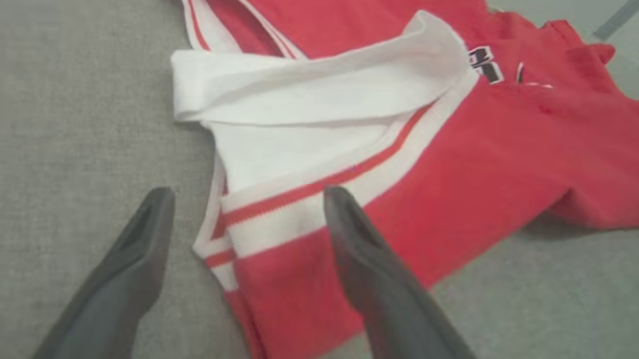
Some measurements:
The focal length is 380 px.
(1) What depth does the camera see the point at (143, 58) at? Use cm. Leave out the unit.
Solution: 14.7
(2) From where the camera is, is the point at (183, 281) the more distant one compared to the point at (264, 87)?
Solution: No.
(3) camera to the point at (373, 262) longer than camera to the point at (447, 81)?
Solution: No.
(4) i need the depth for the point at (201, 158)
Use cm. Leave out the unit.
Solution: 13.1
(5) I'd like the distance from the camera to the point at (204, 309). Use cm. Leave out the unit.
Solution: 10.4
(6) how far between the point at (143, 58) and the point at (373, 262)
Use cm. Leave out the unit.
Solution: 12.6
